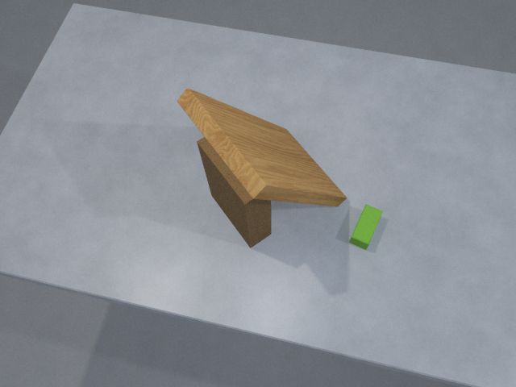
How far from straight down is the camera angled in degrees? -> 25
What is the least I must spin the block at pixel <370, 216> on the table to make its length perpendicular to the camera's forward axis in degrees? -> 63
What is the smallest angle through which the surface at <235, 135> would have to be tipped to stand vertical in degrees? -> 34
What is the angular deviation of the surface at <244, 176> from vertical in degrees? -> 56
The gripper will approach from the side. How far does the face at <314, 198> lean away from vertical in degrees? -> 0
